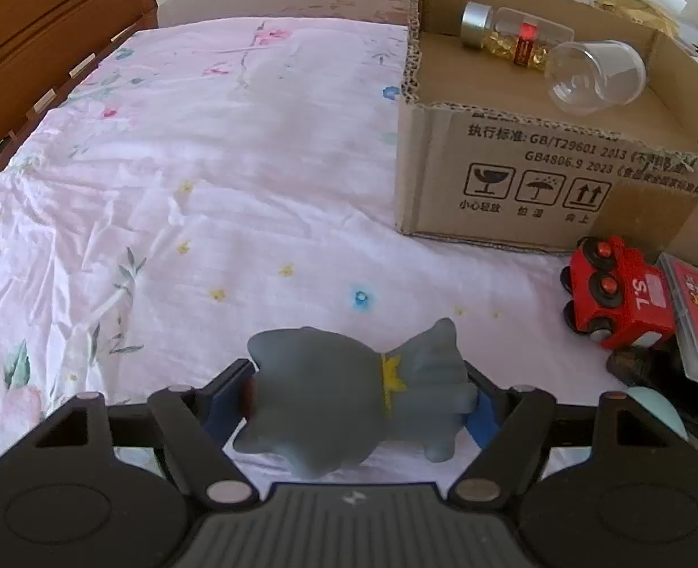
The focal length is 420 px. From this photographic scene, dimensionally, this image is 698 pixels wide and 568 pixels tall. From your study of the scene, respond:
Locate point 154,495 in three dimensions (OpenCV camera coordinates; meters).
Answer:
(-0.031, 0.034, 0.056)

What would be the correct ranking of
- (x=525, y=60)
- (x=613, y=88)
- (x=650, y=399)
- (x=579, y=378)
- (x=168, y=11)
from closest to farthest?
1. (x=650, y=399)
2. (x=579, y=378)
3. (x=613, y=88)
4. (x=525, y=60)
5. (x=168, y=11)

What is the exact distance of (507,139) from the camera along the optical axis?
0.149m

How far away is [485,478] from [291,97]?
271 millimetres

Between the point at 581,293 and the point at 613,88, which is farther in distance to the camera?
the point at 613,88

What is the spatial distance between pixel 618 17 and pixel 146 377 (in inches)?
17.77

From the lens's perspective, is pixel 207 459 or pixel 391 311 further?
pixel 391 311

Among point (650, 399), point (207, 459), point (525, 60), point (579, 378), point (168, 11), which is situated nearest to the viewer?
point (207, 459)

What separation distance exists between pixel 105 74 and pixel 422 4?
296mm

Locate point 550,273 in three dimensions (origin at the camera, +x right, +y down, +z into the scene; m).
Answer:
(0.101, -0.004, 0.194)

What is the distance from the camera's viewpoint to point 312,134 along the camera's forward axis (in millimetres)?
248

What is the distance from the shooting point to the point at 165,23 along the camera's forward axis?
389mm

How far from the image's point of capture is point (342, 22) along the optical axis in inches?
13.62

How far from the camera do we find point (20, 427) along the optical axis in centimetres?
14.3

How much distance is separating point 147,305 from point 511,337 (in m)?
0.165

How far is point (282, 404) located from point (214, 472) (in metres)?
0.057

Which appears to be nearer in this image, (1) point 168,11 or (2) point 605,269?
(2) point 605,269

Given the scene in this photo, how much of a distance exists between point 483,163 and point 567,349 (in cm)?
9.1

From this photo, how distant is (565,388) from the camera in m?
0.162

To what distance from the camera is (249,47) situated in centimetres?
32.2

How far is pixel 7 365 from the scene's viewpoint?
15.9 cm

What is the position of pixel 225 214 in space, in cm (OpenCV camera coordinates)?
(-6.4, -3.6, 21.0)

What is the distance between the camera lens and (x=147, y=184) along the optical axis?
0.222 metres
